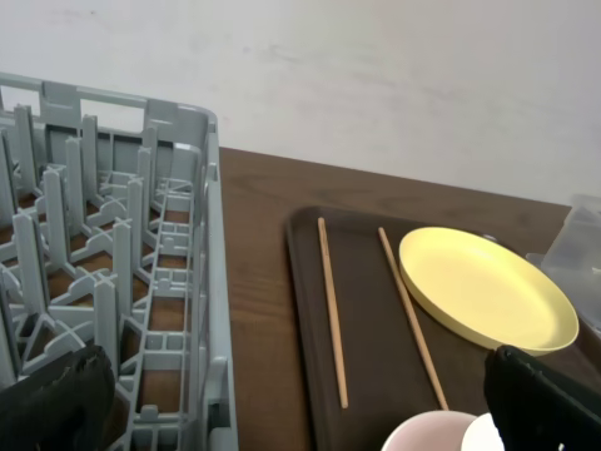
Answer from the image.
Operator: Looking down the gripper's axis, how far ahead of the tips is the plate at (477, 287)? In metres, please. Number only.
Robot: 0.289
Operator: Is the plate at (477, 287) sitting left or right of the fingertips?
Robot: right
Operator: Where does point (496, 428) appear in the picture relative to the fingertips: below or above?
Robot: below
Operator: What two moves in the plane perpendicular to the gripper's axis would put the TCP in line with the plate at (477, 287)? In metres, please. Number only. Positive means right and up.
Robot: 0.193, -0.176
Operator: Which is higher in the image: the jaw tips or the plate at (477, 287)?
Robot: the plate at (477, 287)
